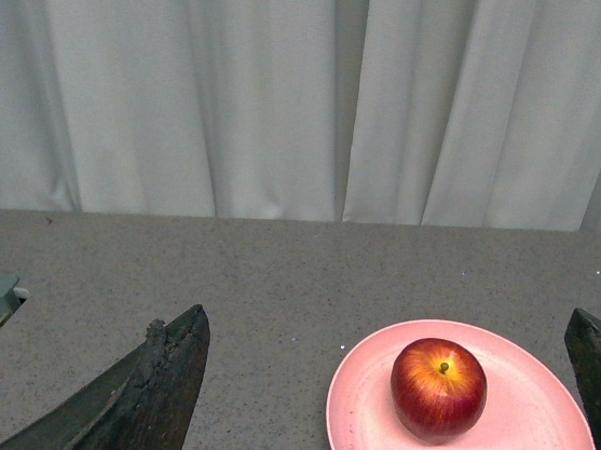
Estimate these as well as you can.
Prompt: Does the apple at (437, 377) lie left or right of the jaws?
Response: right

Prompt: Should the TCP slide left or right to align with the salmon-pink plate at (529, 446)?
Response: right

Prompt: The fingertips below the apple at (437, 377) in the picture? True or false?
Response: false

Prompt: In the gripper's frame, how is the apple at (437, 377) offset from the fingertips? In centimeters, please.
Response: 6.5 centimeters right, 19.9 centimeters down, 16.6 centimeters forward

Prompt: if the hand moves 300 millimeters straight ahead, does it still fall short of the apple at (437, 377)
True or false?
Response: false

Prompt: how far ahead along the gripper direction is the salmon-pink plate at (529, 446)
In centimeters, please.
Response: 15.3 centimeters

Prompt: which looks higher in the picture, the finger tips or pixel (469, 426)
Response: the finger tips

